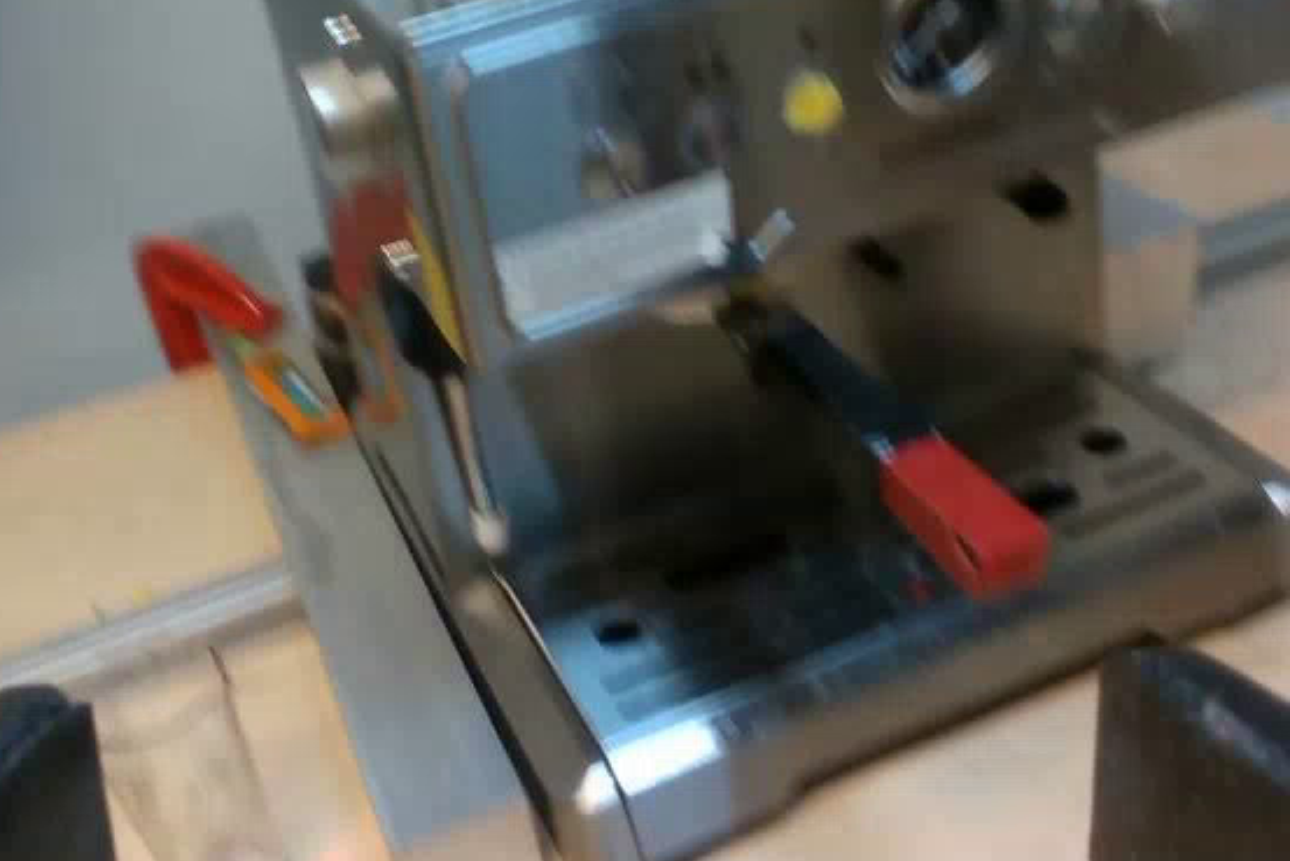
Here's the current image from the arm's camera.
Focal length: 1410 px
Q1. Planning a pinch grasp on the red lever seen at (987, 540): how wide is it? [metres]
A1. I'd put it at 0.025 m.

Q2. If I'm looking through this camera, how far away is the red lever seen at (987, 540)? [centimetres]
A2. 35.5 cm or so.

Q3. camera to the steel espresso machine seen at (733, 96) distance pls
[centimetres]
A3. Depth: 38.1 cm.

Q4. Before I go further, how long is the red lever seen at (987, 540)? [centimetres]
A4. close to 5.2 cm

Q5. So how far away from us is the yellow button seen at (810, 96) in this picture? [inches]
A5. 15.4 in or so.

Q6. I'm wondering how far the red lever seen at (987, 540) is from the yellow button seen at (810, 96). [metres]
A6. Approximately 0.131 m.

